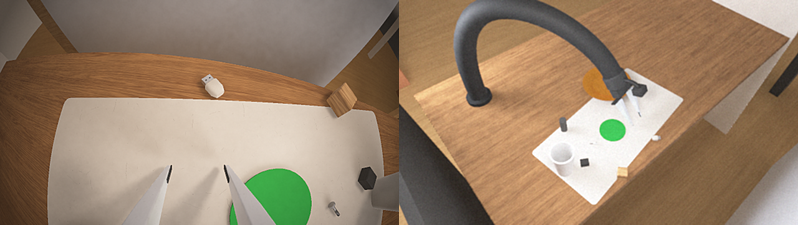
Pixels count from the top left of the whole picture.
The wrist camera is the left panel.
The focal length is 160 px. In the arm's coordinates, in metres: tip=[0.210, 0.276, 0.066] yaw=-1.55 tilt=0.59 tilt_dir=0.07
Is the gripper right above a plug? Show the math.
Plug: at (212, 86)
Spot straight below the gripper: (198, 167)
Offset right in the picture ≈ 0.016 m
Offset up in the picture ≈ 0.082 m
Picture right, in the arm's axes = (cos(yaw), sin(yaw)) = (cos(-1.55), sin(-1.55)) = (0.021, -1.000)
Picture up, in the arm's axes = (-sin(yaw), cos(yaw)) = (1.000, 0.021)
Move = offset right * picture right + offset up * picture up = 0.016 * (0.021, -1.000) + 0.082 * (1.000, 0.021) = (0.082, -0.014) m
New position = tip + move = (0.210, 0.276) + (0.082, -0.014) = (0.292, 0.262) m
Length of the move = sqrt(0.082^2 + (-0.014)^2) = 0.083 m
Lined up (within 0.02 m)? 0.083 >= 0.02, so no
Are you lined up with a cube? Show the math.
Cube: at (341, 100)
Spot straight below the gripper: (198, 167)
Offset right in the picture ≈ 0.182 m
Offset up in the picture ≈ 0.061 m
Picture right, in the arm's axes = (cos(yaw), sin(yaw)) = (cos(-1.55), sin(-1.55)) = (0.021, -1.000)
Picture up, in the arm's axes = (-sin(yaw), cos(yaw)) = (1.000, 0.021)
Move = offset right * picture right + offset up * picture up = 0.182 * (0.021, -1.000) + 0.061 * (1.000, 0.021) = (0.065, -0.181) m
New position = tip + move = (0.210, 0.276) + (0.065, -0.181) = (0.275, 0.095) m
Length of the move = sqrt(0.065^2 + (-0.181)^2) = 0.192 m
Lined up (within 0.02 m)? 0.192 >= 0.02, so no
